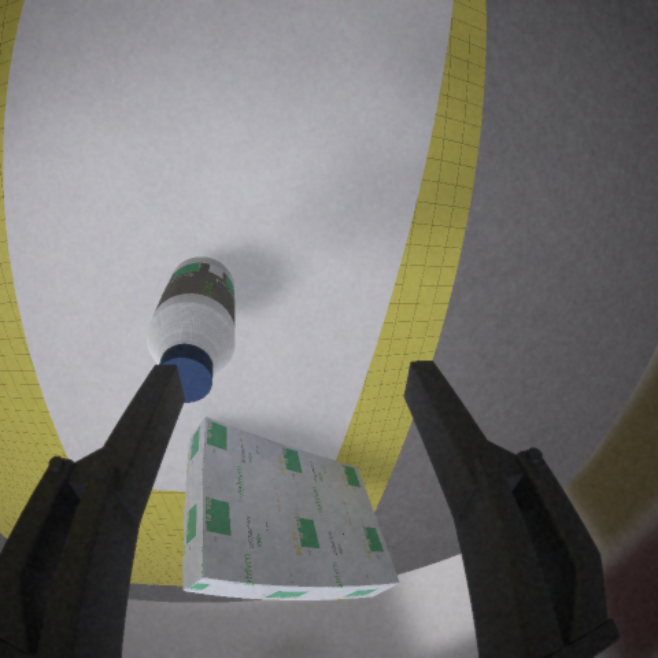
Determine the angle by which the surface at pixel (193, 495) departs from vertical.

0°

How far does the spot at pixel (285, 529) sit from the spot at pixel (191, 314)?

8.7 inches

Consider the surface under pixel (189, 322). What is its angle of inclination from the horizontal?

58°

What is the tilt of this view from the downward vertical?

34°

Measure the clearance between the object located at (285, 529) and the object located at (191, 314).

4.6 inches

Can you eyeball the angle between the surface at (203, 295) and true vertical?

0°

